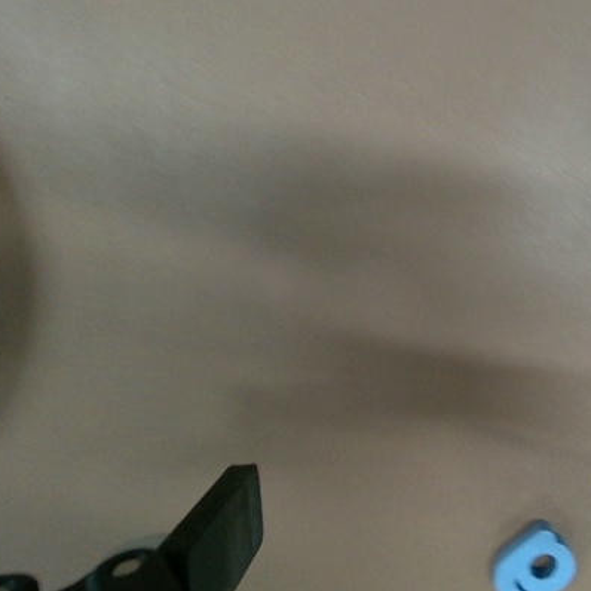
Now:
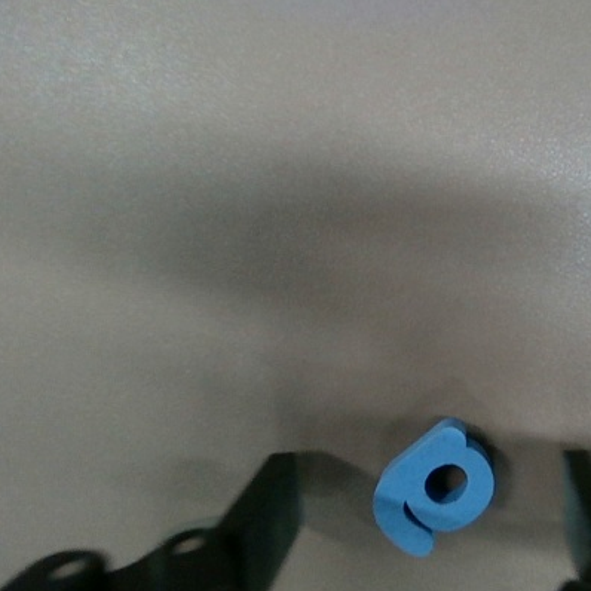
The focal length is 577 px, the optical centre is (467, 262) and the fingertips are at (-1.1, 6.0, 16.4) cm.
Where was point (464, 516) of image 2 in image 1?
[555, 586]
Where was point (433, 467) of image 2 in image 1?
[535, 557]
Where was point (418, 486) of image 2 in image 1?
[525, 568]
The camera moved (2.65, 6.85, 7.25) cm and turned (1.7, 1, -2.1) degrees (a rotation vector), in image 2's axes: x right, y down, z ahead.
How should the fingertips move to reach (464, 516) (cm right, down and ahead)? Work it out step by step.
Same point in image 1: (555, 586)
Lens distortion: small
Corrected for the turn = (555, 586) rotated by (-1.7, -1, 2.1) degrees = (534, 611)
Disparity in y = 611 - 516 = 95 px
Pixels from centre = 611 - 262 = 349 px
Depth = (focal length * move down - pixels from centre * move ahead) / disparity = (577 * 6.85 - 349 * 7.25) / 95 = (3952.45 - 2530.25) / 95 = 1422.2 / 95 = 15.0 cm
Right of the camera = (x - centre x) * depth / focal length = (464 - 467) * 15.0 / 577 = -0.1 cm
Down from the camera = (y - centre y) * depth / focal length = (516 - 262) * 15.0 / 577 = 6.6 cm
From the fingertips = (right, down, depth) - fingertips = (-0.1, 6.6, 15.0) - (-1.1, 6.0, 16.4) = (1.0, 0.6, -1.4) cm
Between the fingers? yes
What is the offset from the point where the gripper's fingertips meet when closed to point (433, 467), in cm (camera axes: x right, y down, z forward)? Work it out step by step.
Same point in image 1: (535, 557)
Lens distortion: small
Corrected for the turn = (535, 557) rotated by (-1.7, -1, 2.1) degrees = (514, 581)
Disparity in y = 581 - 467 = 114 px
Pixels from centre = 581 - 262 = 319 px
Depth = (focal length * move down - pixels from centre * move ahead) / disparity = (577 * 6.85 - 319 * 7.25) / 114 = (3952.45 - 2312.75) / 114 = 1639.7 / 114 = 14.4 cm
Right of the camera = (x - centre x) * depth / focal length = (433 - 467) * 14.4 / 577 = -0.8 cm
Down from the camera = (y - centre y) * depth / focal length = (467 - 262) * 14.4 / 577 = 5.1 cm
From the fingertips = (right, down, depth) - fingertips = (-0.8, 5.1, 14.4) - (-1.1, 6.0, 16.4) = (0.3, -0.9, -2.0) cm
Between the fingers? maybe
